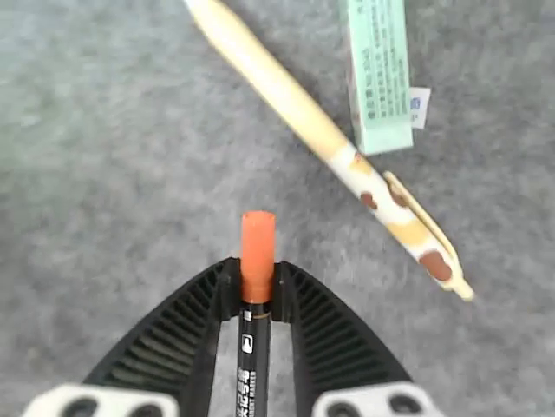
how far apart the black pen located at (x=257, y=252) and pixel (x=20, y=162)
A) 2 inches
B) 6 inches
C) 1 inch
D) 4 inches

D

What is the true 3D distance from the green eraser located at (x=379, y=69) to pixel (x=230, y=53)? No need to be exact.

2 inches

More than 3.1 inches between the camera and pixel (x=20, y=162)?
A) Yes
B) No

A

What's the camera's distance to pixel (x=355, y=29)?
A) 5 inches
B) 8 inches
C) 2 inches

A

Distance from pixel (x=97, y=334) to pixel (x=262, y=209)?
A) 3 inches
B) 6 inches

A

The cream pen located at (x=321, y=135) and pixel (x=234, y=328): distance?
A) 7 inches
B) 14 inches
C) 28 inches
D) 3 inches

D

Which of these two is further from the camera: the cream pen located at (x=321, y=135), pixel (x=97, y=334)?
A) pixel (x=97, y=334)
B) the cream pen located at (x=321, y=135)

A

